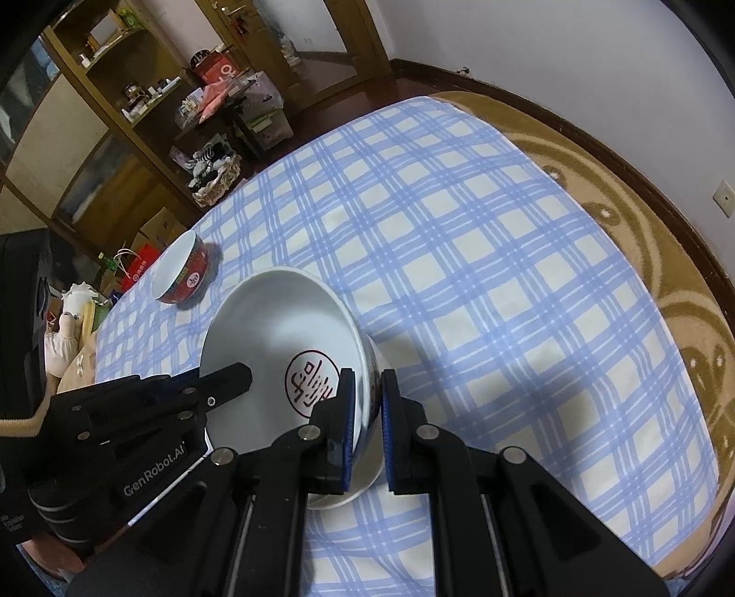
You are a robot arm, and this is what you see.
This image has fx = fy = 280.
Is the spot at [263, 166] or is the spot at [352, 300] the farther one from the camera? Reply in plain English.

My answer is the spot at [263, 166].

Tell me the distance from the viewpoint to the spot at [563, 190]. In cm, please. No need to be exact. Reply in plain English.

Looks like 23 centimetres.

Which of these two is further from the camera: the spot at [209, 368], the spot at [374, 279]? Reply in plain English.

The spot at [374, 279], it's more distant.

